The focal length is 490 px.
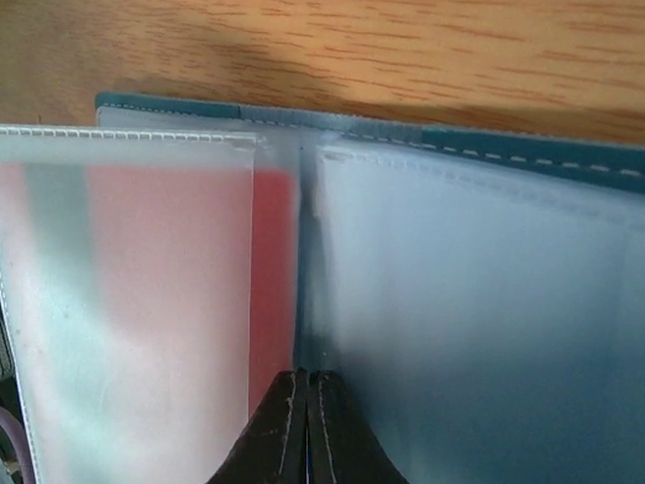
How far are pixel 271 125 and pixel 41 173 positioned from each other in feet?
0.14

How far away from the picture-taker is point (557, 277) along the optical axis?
6.2cm

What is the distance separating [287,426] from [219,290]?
0.093 feet

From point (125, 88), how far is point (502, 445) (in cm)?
12.2

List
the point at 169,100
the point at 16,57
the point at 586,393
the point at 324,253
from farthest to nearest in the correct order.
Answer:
1. the point at 16,57
2. the point at 169,100
3. the point at 324,253
4. the point at 586,393

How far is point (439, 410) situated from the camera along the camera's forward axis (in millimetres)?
79

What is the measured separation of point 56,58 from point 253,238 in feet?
0.39

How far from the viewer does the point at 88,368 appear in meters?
0.10

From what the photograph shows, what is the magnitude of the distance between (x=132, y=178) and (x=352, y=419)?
0.05m

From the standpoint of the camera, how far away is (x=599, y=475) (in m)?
0.07

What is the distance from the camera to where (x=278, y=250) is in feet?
0.28

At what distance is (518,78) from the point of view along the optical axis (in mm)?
62

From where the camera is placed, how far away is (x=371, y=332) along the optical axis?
8.4 centimetres

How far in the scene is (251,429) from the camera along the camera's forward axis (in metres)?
0.07

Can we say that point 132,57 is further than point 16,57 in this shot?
No

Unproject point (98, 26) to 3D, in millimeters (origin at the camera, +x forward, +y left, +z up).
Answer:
(132, 64, 61)

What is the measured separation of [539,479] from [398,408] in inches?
0.92

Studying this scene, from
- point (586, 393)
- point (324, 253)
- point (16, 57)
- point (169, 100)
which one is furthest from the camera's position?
point (16, 57)

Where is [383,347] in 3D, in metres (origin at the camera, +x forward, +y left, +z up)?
(0.083, -0.010, -0.018)

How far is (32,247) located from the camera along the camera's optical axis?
88mm

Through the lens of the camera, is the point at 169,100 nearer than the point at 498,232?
No

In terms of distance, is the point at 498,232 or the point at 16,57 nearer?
the point at 498,232

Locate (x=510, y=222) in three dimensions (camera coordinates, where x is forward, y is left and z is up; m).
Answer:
(0.063, -0.024, 0.002)
